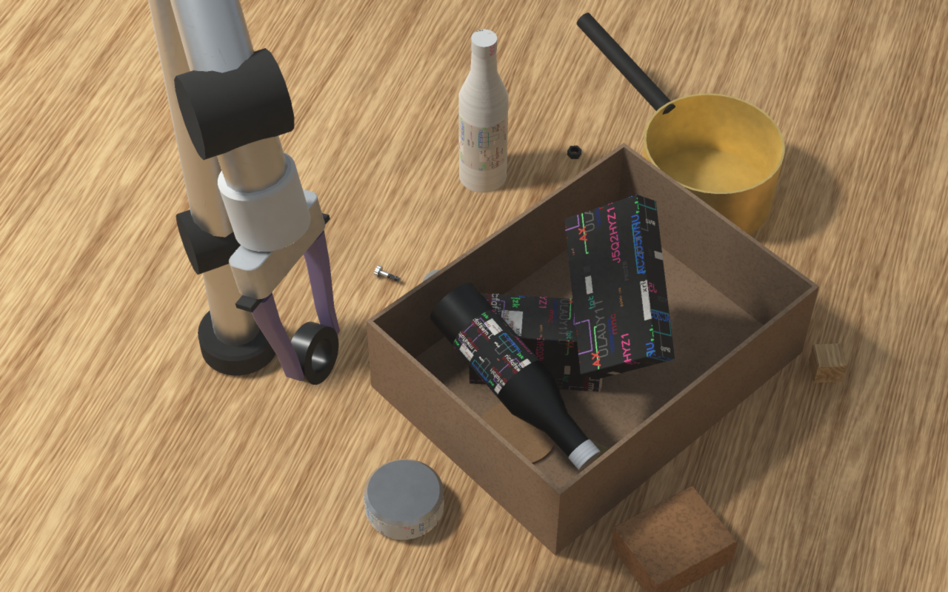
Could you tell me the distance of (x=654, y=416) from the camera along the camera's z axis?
1719 millimetres

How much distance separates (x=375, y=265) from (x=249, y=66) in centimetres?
73.3

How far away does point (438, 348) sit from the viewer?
6.305 feet

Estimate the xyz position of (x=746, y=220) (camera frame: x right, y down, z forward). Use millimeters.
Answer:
(330, -91, 2006)

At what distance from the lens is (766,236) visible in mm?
2036

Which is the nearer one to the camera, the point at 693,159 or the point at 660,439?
the point at 660,439

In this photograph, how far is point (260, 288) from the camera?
1381 mm

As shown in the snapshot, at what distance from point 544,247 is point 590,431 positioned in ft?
0.813

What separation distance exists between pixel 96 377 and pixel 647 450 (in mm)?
635

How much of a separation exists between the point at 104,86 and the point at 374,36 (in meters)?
0.367

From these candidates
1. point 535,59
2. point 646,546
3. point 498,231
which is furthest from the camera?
point 535,59

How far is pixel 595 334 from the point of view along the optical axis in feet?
5.826

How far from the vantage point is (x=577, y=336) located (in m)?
1.791

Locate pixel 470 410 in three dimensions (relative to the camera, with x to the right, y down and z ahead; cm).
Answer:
(-0.3, 11.9, 172.3)

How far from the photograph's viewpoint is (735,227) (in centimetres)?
188.5

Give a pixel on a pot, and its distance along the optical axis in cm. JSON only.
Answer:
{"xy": [706, 141], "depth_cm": 211.7}

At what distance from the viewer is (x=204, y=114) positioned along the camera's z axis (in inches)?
49.99

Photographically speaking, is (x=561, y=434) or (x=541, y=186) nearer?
(x=561, y=434)
